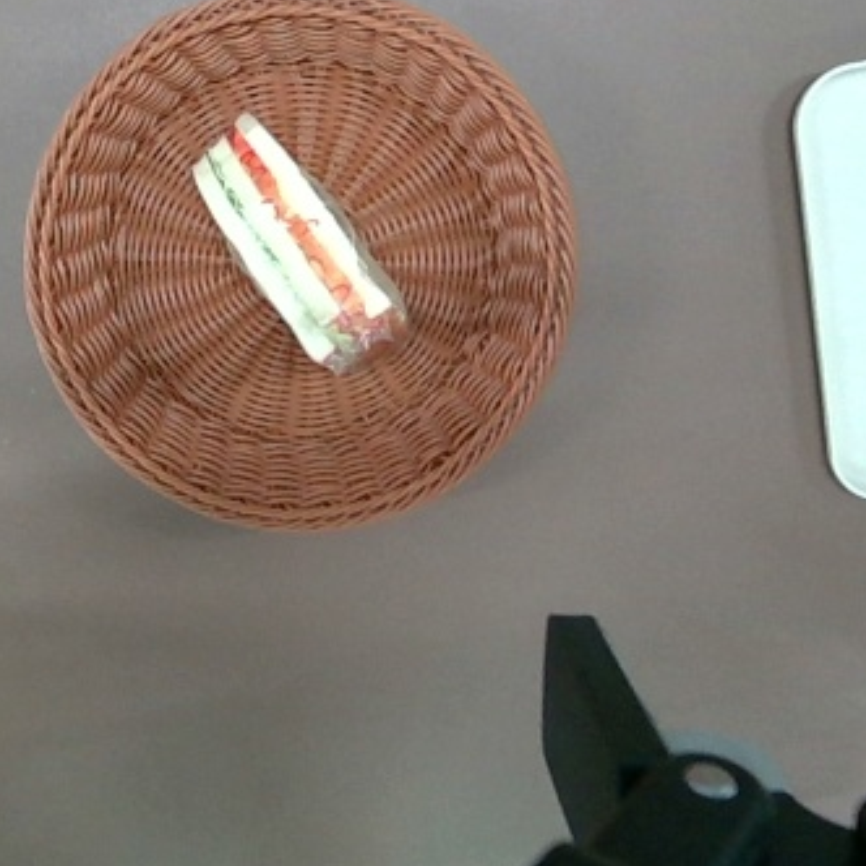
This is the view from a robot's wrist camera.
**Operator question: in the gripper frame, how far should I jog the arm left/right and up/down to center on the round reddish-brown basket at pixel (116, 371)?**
left 107 millimeters, down 53 millimeters

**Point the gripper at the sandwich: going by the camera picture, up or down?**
up

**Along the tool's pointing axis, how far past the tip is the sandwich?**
about 341 millimeters

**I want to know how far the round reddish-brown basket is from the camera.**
about 574 millimeters

